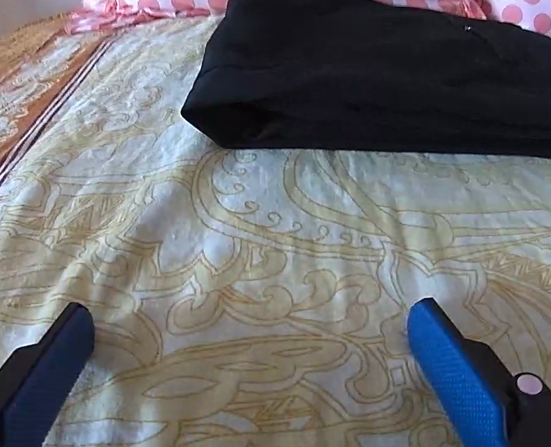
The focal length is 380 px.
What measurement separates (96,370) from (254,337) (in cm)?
5.1

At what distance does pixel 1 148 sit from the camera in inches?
7.33

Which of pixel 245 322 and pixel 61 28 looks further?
pixel 61 28

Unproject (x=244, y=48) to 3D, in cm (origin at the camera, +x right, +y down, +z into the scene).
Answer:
(-1.7, -9.8, 19.7)

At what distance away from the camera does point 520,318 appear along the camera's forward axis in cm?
11.6

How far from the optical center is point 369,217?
0.15 metres

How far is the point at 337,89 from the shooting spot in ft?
0.53

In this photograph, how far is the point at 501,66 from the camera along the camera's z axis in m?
0.22

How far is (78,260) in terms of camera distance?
128 millimetres

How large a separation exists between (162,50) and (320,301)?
0.846ft

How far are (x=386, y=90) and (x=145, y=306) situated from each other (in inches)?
5.46

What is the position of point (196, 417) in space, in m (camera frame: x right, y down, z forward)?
(-0.021, 0.054, 0.094)

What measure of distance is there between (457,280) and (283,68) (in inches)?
4.78

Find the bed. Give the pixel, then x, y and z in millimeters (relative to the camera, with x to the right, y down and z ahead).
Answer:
[254, 231], at (-8, 3, 144)

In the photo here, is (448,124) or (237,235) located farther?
(448,124)

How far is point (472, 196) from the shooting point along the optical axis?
164 millimetres

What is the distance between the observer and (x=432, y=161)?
183mm

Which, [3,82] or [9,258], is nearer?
[9,258]
